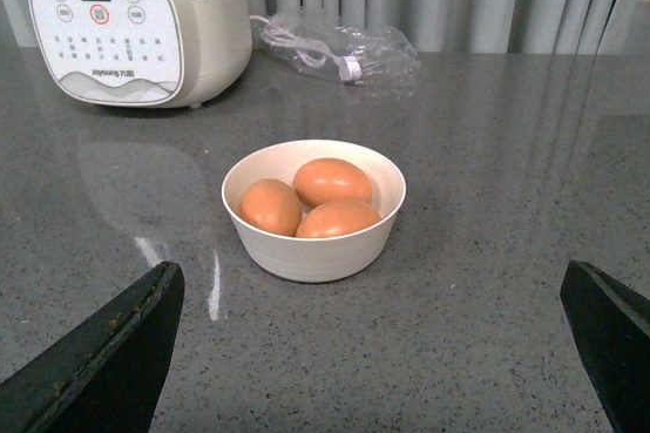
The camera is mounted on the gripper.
- I need to know whether the white bowl at (x=331, y=258) is less than 11 inches from the hand's fingertips.
[a] No
[b] Yes
- [b]
- Where does the egg at (x=269, y=205) sit, left or right, with respect to the gripper?
[a] right
[b] left
- [b]
- how far do I still have to push forward to be even with the egg at (x=269, y=205)
[a] 4 inches
[b] 2 inches
[c] 7 inches
[d] 3 inches
- [c]
